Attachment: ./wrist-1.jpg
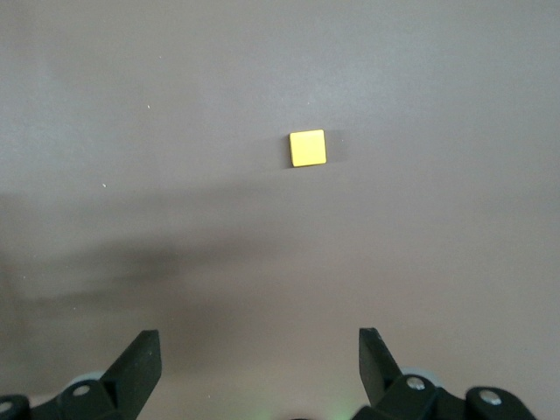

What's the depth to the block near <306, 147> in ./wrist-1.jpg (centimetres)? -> 54 cm
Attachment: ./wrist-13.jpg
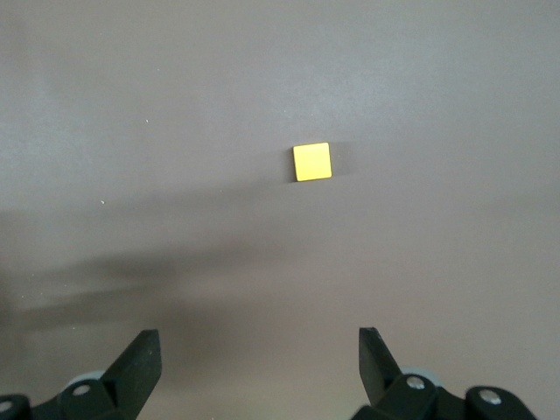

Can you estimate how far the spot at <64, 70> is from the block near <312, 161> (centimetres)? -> 40 cm
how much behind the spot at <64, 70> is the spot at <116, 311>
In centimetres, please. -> 8 cm
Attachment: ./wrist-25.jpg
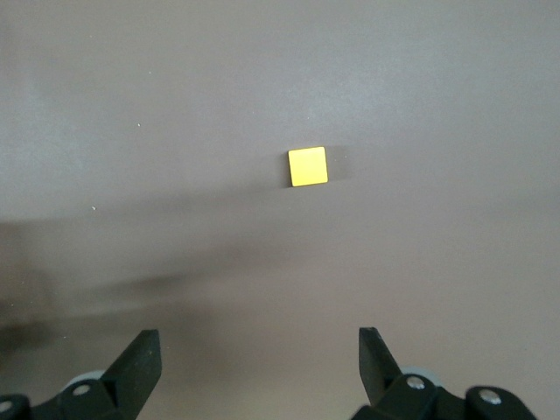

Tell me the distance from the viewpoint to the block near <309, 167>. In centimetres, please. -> 50 cm
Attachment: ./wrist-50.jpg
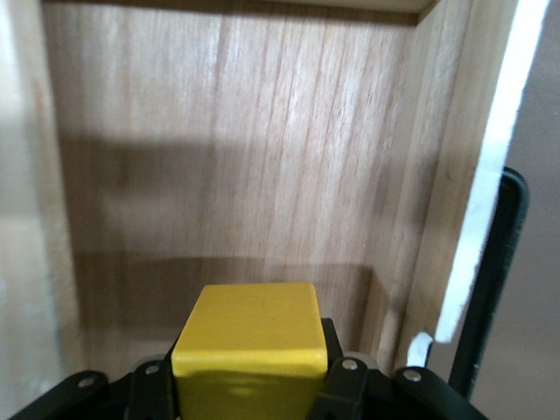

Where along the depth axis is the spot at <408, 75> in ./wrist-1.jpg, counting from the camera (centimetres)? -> 53 cm
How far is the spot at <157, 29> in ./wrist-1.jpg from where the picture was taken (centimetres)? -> 52 cm
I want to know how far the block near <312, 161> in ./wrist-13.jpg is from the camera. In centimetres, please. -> 52 cm
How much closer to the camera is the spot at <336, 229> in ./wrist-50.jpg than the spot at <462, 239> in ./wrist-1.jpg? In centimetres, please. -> 40 cm
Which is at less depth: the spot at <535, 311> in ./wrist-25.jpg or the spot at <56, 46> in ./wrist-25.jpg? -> the spot at <56, 46> in ./wrist-25.jpg
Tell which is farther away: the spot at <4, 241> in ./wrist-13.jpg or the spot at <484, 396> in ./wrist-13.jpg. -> the spot at <4, 241> in ./wrist-13.jpg
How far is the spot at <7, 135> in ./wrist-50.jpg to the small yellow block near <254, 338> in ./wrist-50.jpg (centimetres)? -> 10 cm
